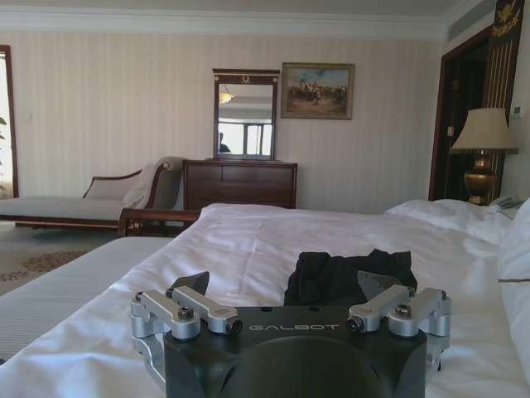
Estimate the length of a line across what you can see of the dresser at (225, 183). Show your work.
Physical size: about 111.5 cm
Opposite edges: (184, 184), (296, 182)
Apparent size = sqrt((296 - 184)^2 + (184 - 182)^2) = 112 px
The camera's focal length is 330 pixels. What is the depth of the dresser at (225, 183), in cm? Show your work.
Depth = focal length * physical size / apparent size = 330 * 111.5 / 112 = 328.5 cm
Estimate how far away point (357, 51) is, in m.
3.522
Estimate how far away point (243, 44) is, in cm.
354.1
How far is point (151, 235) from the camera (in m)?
3.476
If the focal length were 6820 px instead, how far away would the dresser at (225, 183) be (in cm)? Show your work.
Depth = focal length * physical size / apparent size = 6820 * 111.5 / 112 = 6789.6 cm
